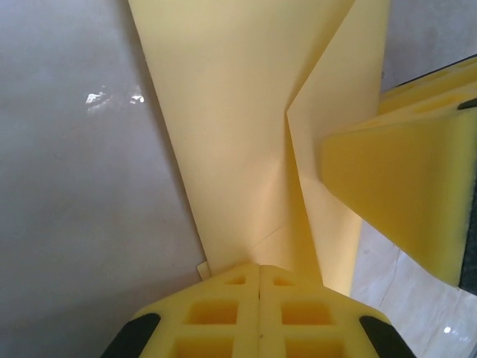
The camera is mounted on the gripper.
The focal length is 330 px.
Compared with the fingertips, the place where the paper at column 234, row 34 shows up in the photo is higher.
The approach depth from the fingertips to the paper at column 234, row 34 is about 2.0 cm.
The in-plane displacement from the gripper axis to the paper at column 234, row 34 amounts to 0.7 cm left and 6.5 cm up.
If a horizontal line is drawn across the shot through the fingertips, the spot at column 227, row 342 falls below it.
